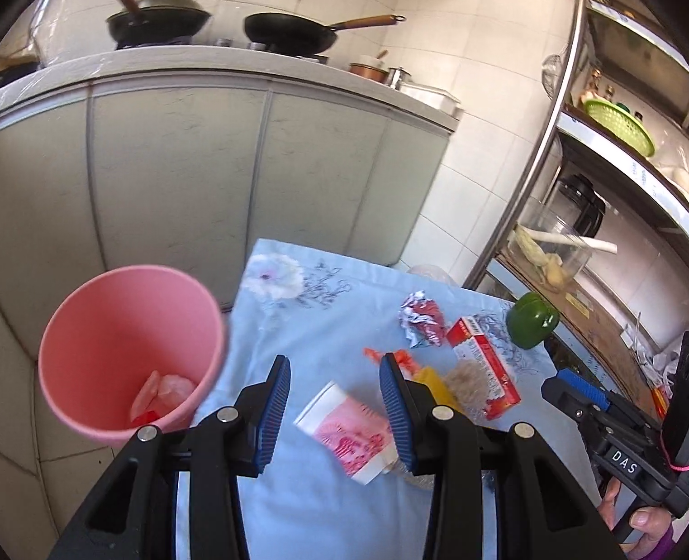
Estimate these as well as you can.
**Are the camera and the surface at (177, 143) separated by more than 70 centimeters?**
No

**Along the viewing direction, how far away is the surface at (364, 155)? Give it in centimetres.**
78.9

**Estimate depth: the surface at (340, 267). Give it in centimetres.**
40.0

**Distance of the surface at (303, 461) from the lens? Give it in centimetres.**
19.0

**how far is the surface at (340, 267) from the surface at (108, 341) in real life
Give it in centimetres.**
35.7

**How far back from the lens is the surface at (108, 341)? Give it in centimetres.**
27.6

